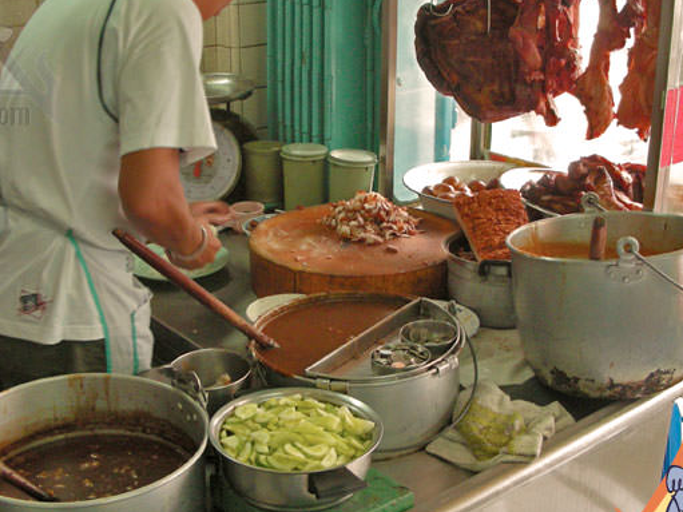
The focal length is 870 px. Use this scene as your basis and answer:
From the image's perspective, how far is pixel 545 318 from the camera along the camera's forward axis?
1763 millimetres

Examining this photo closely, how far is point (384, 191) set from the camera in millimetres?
2843

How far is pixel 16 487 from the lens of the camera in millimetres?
1354

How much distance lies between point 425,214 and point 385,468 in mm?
1089

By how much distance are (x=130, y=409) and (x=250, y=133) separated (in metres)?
2.03

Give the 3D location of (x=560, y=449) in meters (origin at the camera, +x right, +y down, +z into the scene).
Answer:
(0.42, 0.37, 1.70)

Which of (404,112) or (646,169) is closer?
(646,169)

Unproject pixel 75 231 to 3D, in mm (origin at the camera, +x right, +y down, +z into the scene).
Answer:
(-541, -49, 1762)

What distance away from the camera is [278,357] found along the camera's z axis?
1802 millimetres

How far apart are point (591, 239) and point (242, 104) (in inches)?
87.1

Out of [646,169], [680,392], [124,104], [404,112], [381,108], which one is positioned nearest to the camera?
[124,104]

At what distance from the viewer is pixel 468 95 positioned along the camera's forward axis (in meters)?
2.76

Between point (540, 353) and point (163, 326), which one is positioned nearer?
point (540, 353)

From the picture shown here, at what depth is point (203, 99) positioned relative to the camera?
163cm

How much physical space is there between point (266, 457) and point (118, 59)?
0.78 m

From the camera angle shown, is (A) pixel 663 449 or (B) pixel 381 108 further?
(B) pixel 381 108

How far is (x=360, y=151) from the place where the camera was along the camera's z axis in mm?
3141

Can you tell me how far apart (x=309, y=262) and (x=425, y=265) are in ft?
1.00

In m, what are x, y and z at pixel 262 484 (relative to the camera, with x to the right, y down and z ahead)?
(-0.13, 0.36, 1.40)

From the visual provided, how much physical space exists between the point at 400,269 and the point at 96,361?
0.80 metres

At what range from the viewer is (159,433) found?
5.12 ft

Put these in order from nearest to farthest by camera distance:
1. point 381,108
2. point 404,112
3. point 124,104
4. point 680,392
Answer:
point 124,104 < point 680,392 < point 381,108 < point 404,112

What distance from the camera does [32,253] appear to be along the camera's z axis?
1762mm
